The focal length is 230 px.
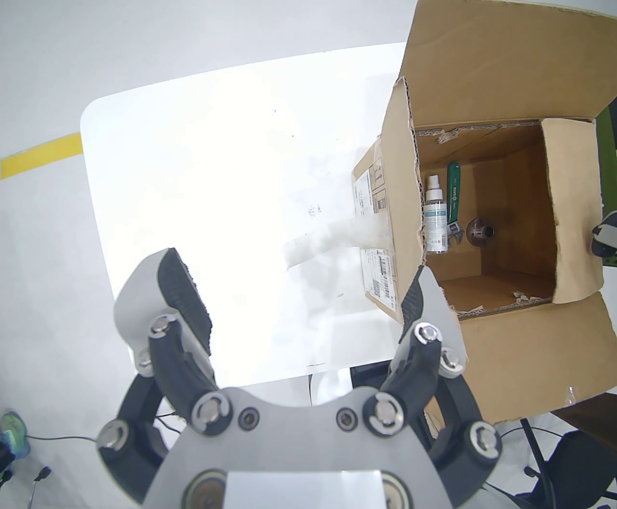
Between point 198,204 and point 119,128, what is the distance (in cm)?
20.6

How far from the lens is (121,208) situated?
1.370 feet

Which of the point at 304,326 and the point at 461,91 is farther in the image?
the point at 304,326

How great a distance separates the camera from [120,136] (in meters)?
0.407

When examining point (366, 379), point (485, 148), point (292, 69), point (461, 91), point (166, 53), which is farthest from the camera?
point (166, 53)

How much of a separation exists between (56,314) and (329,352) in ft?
4.479

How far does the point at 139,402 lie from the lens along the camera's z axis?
0.077 metres

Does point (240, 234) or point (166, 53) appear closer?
point (240, 234)

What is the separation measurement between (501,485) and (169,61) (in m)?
2.792

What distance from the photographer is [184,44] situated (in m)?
0.940

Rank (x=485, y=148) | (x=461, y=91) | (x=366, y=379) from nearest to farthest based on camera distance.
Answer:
(x=461, y=91) → (x=485, y=148) → (x=366, y=379)

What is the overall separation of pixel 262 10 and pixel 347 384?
1549 millimetres

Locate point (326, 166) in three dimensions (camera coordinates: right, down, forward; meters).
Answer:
(0.047, -0.165, 0.420)

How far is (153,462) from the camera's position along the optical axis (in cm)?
6.4

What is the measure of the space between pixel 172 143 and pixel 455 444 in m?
0.517

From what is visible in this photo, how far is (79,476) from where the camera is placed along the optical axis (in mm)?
1071

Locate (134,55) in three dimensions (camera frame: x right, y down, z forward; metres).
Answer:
(-0.737, -0.890, 0.936)

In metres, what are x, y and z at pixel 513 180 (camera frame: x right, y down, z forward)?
(0.382, -0.136, 0.390)

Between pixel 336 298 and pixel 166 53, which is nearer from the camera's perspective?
pixel 336 298

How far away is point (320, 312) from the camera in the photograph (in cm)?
44.3

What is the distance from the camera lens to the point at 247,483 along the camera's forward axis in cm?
4.9

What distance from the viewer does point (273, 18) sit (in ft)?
3.096

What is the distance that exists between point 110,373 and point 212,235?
1.152 metres
